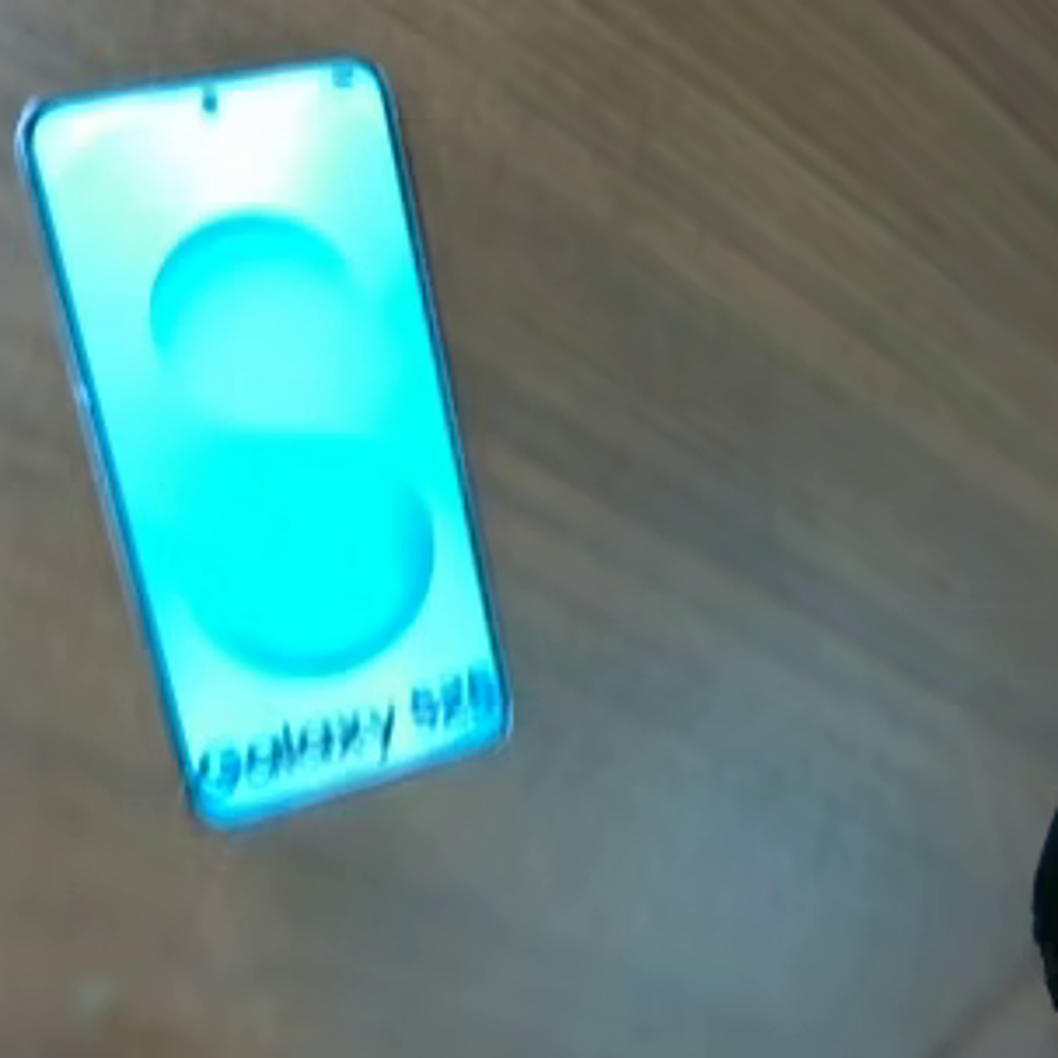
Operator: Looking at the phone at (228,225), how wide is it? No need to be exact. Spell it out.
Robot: Seven centimetres.
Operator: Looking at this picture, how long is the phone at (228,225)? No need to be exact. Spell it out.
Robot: Fifteen centimetres.
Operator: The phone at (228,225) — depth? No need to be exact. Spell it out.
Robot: Twenty-two centimetres.
